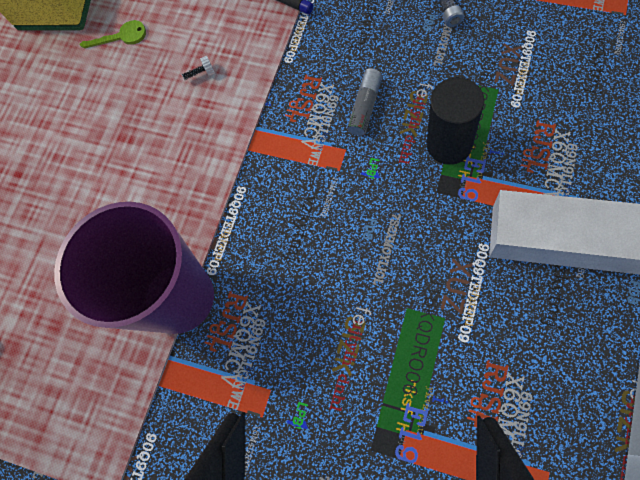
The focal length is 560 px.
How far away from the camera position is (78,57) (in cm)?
47.3

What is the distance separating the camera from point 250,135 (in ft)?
1.409

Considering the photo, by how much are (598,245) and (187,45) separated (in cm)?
34.5

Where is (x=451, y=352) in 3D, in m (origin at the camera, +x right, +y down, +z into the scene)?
(0.086, 0.073, 0.363)

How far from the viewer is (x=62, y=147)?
0.447m

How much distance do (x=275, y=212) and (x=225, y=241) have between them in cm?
4.1

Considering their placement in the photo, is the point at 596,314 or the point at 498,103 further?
the point at 498,103

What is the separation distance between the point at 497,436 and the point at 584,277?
0.257 metres

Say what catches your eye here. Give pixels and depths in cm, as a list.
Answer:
- cup [132,272]: 37.7 cm
- bolt [201,69]: 44.4 cm
- key [125,33]: 47.0 cm
- battery [364,102]: 41.3 cm
- block [576,232]: 34.6 cm
- cylinder [454,119]: 34.8 cm

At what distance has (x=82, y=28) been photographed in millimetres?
480

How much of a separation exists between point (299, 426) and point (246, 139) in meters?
0.211

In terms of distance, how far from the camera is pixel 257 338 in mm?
383

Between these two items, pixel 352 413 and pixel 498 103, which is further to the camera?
pixel 498 103

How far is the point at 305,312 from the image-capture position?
15.12 inches

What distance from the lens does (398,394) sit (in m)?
0.359

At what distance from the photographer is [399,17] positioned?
44.9 cm

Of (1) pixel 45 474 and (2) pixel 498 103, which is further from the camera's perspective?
(2) pixel 498 103

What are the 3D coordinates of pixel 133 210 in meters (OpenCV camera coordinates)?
(-0.105, -0.017, 0.325)
